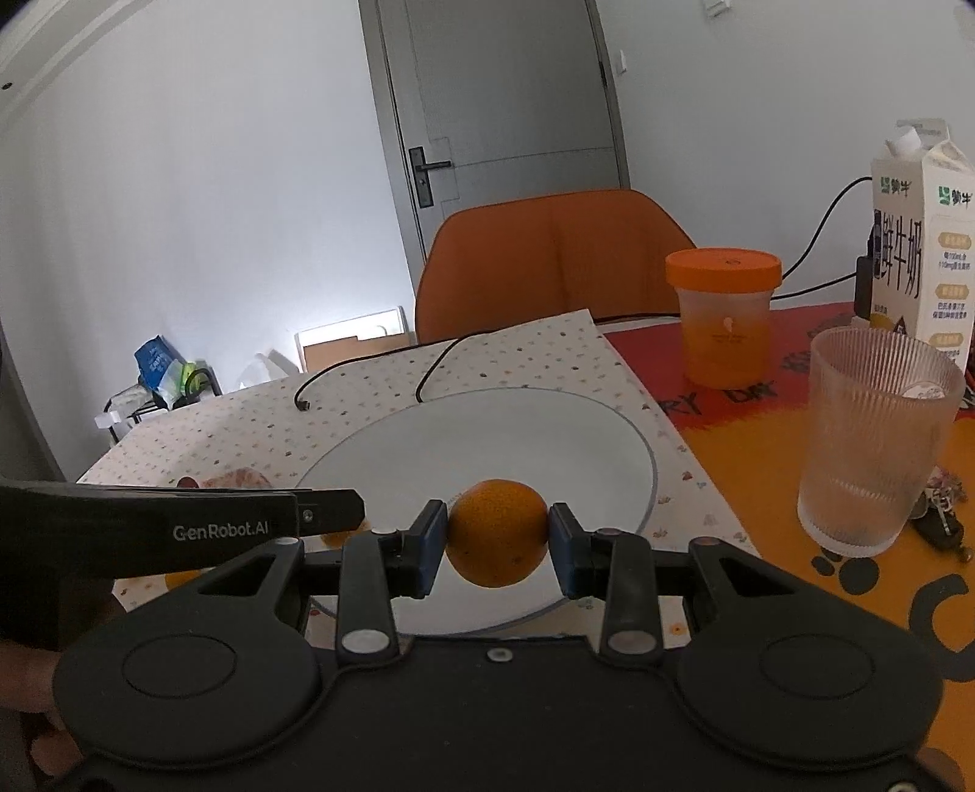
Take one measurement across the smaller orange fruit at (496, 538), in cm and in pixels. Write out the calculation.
True span ≈ 3.2 cm
Endpoints: (494, 587), (500, 479)
Apparent span = √((500 − 494)² + (587 − 479)²) = 108 px
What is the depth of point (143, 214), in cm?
142.0
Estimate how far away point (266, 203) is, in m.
1.499
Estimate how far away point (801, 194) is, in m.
0.677
